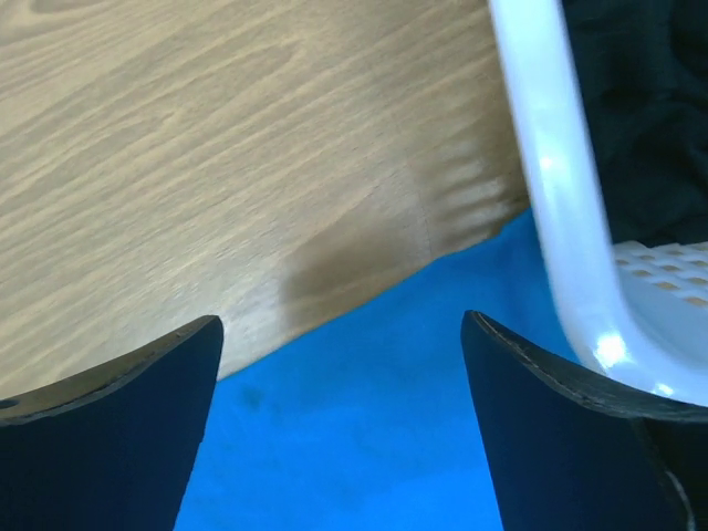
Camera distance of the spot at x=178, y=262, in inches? ~8.1 inches
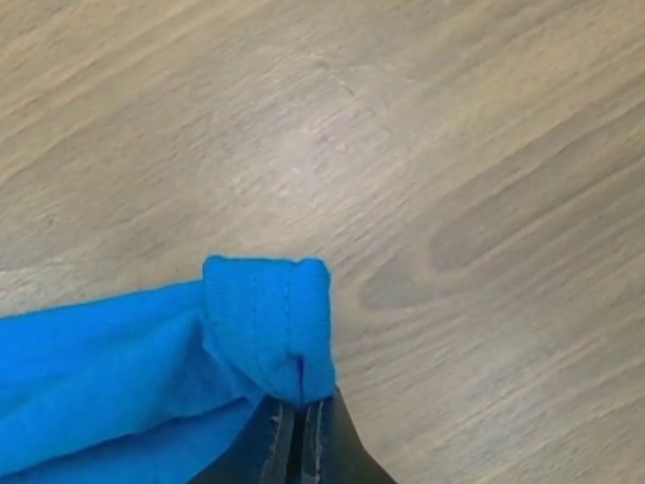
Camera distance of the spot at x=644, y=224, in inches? ~8.8 inches
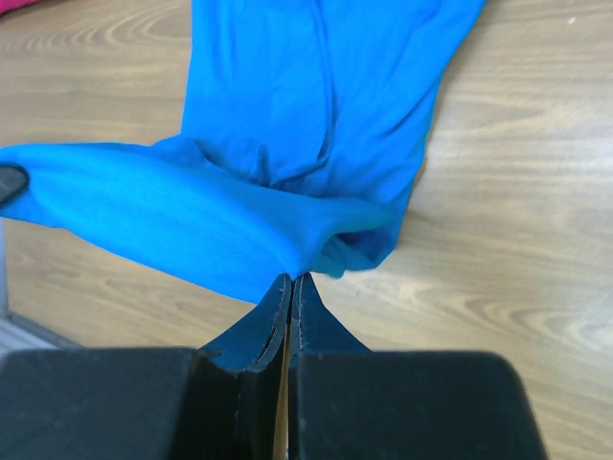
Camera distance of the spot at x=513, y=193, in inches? ~9.8 inches
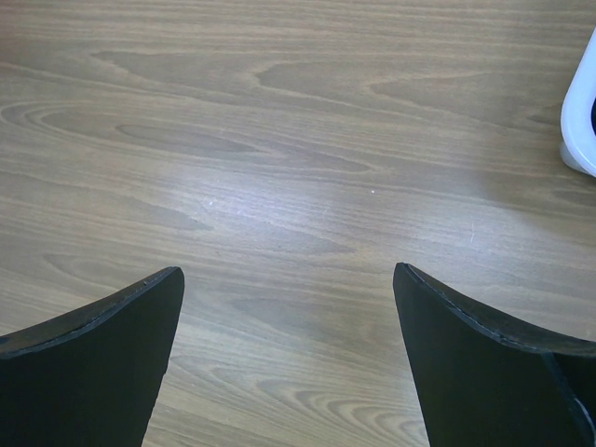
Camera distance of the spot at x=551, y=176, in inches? ~11.4 inches
